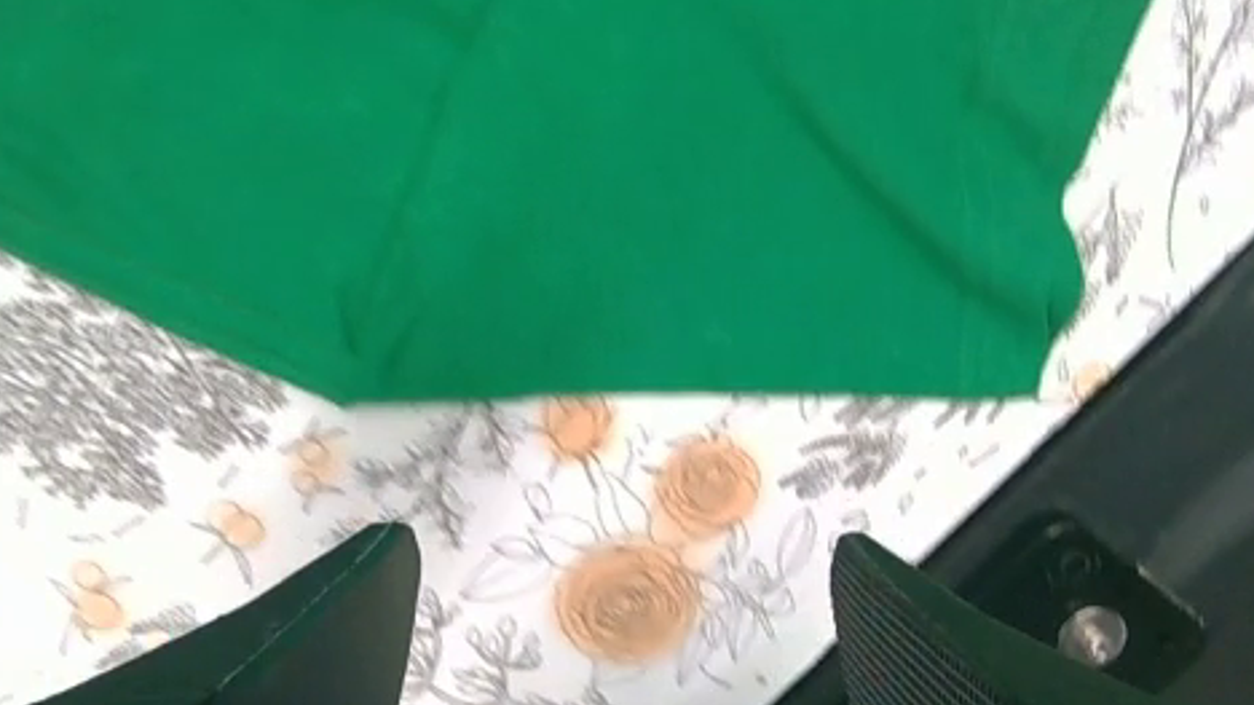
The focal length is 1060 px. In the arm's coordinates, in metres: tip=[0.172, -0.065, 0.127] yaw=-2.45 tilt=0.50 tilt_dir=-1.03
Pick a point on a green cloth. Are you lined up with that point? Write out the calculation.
Green cloth: pixel (416, 84)
Spot straight below the gripper: (585, 320)
Gap right in the image ~ -0.036 m
Gap up in the image ~ 0.055 m
Image right, in the arm's axes = (cos(yaw), sin(yaw)) = (cos(-2.45), sin(-2.45)) = (-0.770, -0.638)
Image up, in the arm's axes = (-sin(yaw), cos(yaw)) = (0.638, -0.770)
Move = gap right * image right + gap up * image up = -0.036 * (-0.770, -0.638) + 0.055 * (0.638, -0.770) = (0.063, -0.019) m
Target = tip + move = (0.172, -0.065) + (0.063, -0.019) = (0.235, -0.084) m
Distance to move = sqrt(0.063**2 + (-0.019)**2) = 0.066 m
Lined up (within 0.02 m)? 0.066 >= 0.02, so no
